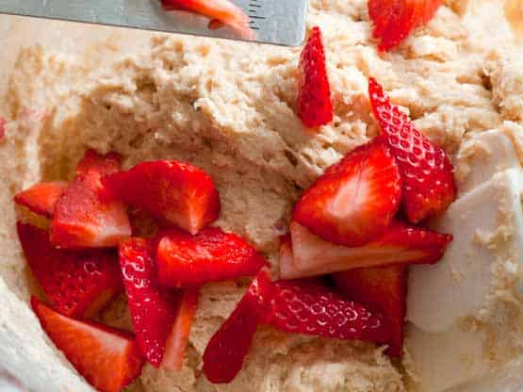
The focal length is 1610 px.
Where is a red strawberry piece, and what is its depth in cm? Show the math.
Location: (364, 255)
Edges: (292, 257), (450, 239)
Apparent size = sqrt((450 - 292)**2 + (257 - 239)**2) = 159 px
Actual size ~ 3.7 cm
Depth = focal length * actual size / apparent size = 1610 * 3.7 / 159 = 37.5 cm
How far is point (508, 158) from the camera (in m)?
0.371
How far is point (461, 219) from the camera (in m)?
0.372
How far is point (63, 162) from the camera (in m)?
0.416
